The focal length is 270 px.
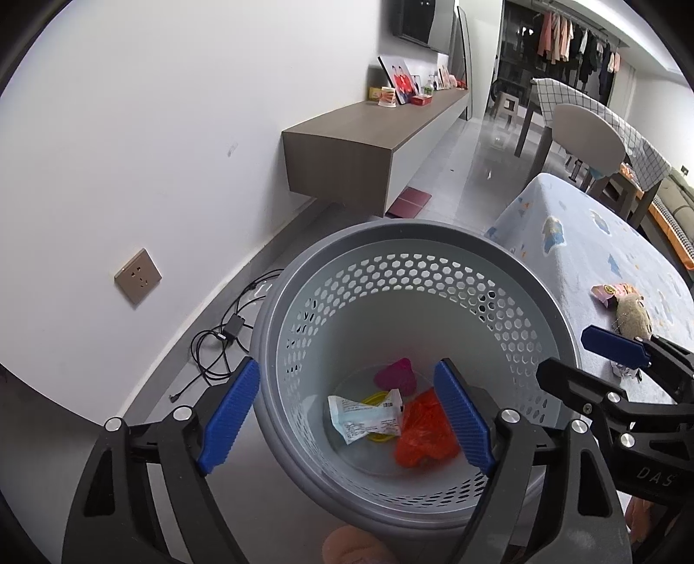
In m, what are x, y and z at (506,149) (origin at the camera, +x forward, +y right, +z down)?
(1.873, 1.457, -1.288)

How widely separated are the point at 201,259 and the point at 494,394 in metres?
0.634

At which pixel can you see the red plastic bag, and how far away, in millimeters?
(422, 438), 266 millimeters

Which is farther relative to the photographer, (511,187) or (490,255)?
(511,187)

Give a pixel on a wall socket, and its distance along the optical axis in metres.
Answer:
(138, 277), 0.402 metres

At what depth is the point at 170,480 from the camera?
0.043 meters

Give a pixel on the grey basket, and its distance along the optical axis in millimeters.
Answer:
[416, 230], 252 millimeters

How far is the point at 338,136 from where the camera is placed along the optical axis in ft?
1.948

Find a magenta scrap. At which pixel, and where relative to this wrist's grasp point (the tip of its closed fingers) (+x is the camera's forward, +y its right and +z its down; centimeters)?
(396, 375), offset (24.1, 7.2, 9.0)

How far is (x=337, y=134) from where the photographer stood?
0.602 m

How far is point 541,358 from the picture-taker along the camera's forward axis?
19.7cm

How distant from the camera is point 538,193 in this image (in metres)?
0.405

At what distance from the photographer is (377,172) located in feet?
1.987

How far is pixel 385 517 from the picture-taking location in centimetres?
9.6

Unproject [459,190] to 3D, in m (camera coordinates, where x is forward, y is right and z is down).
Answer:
(1.194, 0.563, -0.503)

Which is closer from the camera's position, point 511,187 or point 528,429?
point 528,429

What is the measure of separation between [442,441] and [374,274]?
21.7 cm

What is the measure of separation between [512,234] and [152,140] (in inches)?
30.82

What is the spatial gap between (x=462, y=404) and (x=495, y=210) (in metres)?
1.305

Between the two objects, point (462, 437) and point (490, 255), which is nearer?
point (462, 437)

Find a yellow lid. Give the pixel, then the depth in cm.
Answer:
(377, 397), 36.6 cm

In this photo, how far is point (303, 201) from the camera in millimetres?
869

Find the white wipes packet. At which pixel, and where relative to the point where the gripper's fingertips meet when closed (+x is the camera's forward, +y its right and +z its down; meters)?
(361,419), offset (0.190, 0.019, 0.134)
